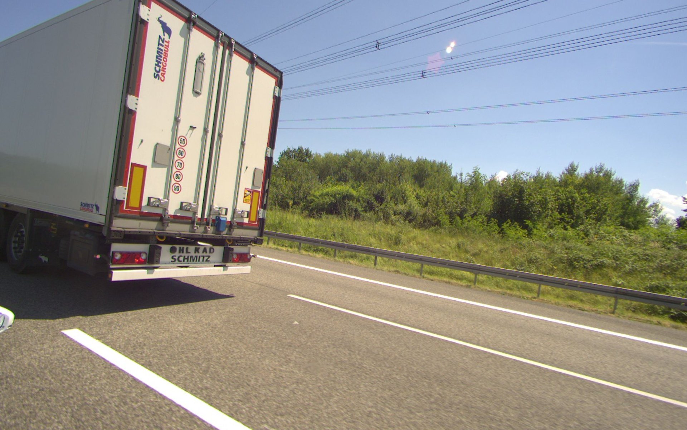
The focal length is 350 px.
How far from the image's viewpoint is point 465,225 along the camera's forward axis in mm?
21692

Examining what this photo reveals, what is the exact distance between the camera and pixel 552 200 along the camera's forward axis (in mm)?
25014

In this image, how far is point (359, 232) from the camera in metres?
19.3

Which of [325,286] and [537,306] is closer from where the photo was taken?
[325,286]

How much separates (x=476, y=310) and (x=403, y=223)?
48.4 ft

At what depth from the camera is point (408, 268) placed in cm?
1536

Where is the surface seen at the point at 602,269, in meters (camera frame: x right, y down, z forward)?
(10.04, 1.68, 13.80)

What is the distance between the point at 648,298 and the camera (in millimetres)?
9844

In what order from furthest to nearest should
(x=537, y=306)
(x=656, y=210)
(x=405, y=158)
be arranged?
(x=405, y=158) > (x=656, y=210) > (x=537, y=306)

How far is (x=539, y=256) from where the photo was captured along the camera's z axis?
14748mm

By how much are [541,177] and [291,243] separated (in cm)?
3484

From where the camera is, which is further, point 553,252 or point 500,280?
point 553,252

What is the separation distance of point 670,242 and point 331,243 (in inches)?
630

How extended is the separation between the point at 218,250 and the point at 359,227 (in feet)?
49.6

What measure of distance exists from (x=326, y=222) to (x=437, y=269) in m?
7.76

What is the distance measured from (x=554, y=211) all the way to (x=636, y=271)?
1197cm

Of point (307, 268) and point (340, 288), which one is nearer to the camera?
point (340, 288)

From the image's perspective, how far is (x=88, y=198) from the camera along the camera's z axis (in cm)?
449

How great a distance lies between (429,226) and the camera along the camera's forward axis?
22.4 metres

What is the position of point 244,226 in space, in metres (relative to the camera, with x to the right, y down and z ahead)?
(-1.37, 0.02, 4.78)

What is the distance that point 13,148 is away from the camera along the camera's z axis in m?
5.98

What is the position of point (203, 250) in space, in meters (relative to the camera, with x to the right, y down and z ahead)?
(-2.25, 0.40, 5.60)

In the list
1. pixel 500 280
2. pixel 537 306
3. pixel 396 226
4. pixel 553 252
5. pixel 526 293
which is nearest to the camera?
pixel 537 306
